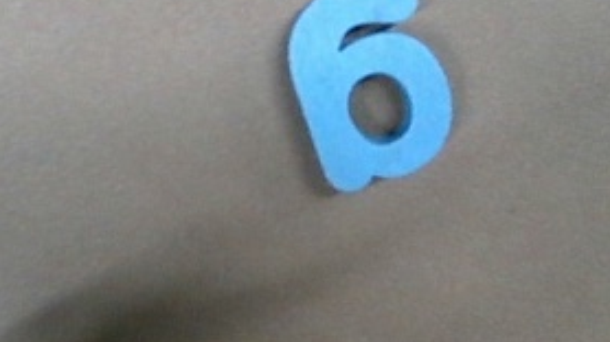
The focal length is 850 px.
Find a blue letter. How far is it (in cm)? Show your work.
Position in the image: (328, 69)
Endpoints: (302, 104), (435, 58)
Apparent size = √((435 - 302)² + (104 - 58)²) = 141 px
True size ≈ 2.3 cm
Distance from the camera = focal length × true size / apparent size = 850 × 2.3 / 141 = 13.9 cm
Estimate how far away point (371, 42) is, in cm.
13.7
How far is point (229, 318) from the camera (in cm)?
15.2
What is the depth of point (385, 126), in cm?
14.4
